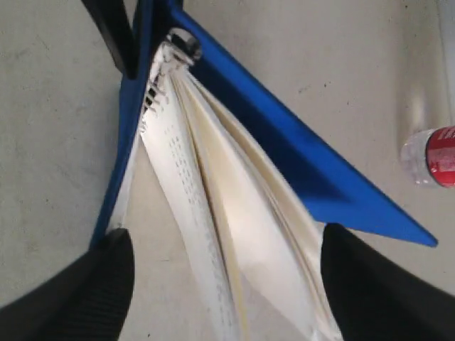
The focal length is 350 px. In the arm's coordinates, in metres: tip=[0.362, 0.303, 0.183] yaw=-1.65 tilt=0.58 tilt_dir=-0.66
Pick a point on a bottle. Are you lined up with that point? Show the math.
Bottle: at (429, 150)
Going straight down, the gripper lands at: (146, 217)
Gap right in the image: about 0.280 m
Gap up in the image: about 0.069 m
Image right, in the arm's axes = (cos(yaw), sin(yaw)) = (cos(-1.65), sin(-1.65)) = (-0.079, -0.997)
Image up, in the arm's axes = (-sin(yaw), cos(yaw)) = (0.997, -0.079)
Move = gap right * image right + gap up * image up = 0.280 * (-0.079, -0.997) + 0.069 * (0.997, -0.079) = (0.047, -0.285) m
Goal = tip + move = (0.362, 0.303) + (0.047, -0.285) = (0.409, 0.018) m
Length of the move = sqrt(0.047^2 + (-0.285)^2) = 0.289 m
Lined up (within 0.02 m)? 0.289 >= 0.02, so no
